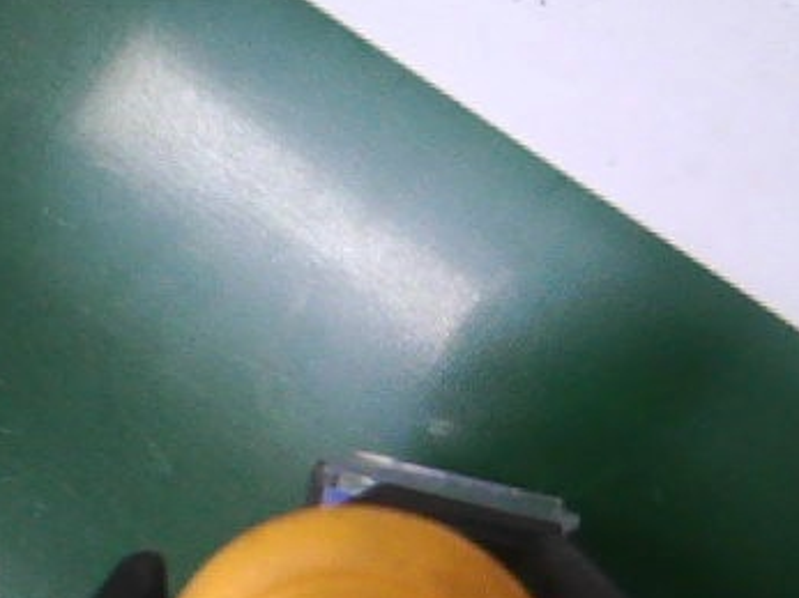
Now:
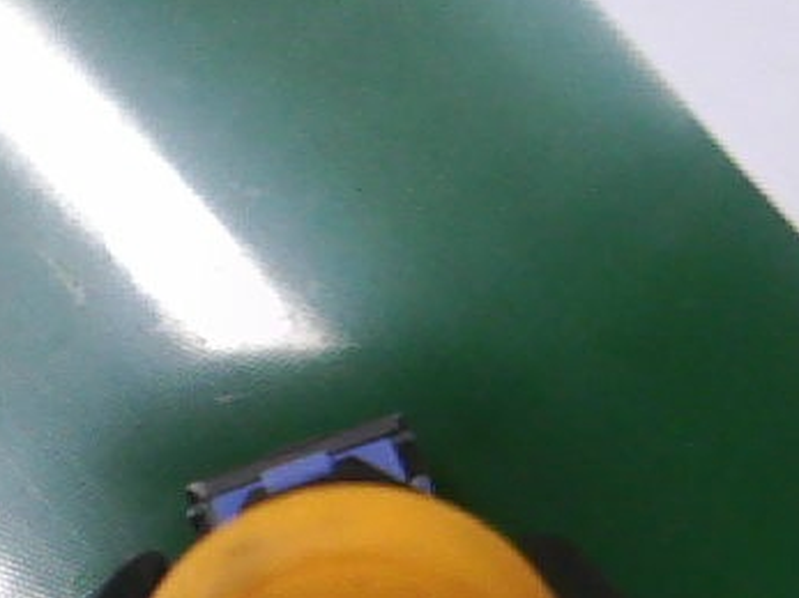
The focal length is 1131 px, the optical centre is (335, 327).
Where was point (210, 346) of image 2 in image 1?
out of view
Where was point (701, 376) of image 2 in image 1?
out of view
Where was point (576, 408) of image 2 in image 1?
out of view
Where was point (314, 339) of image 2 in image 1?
out of view
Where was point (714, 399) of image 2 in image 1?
out of view
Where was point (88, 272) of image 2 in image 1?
out of view
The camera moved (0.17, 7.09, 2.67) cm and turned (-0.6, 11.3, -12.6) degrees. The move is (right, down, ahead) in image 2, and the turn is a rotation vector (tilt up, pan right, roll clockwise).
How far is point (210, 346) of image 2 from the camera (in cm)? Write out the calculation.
Match in image 1: out of view, so can't triangulate
Depth by eye ≈ 18.6 cm
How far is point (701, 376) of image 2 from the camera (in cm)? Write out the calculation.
Match in image 1: out of view, so can't triangulate
Depth by eye ≈ 18.8 cm
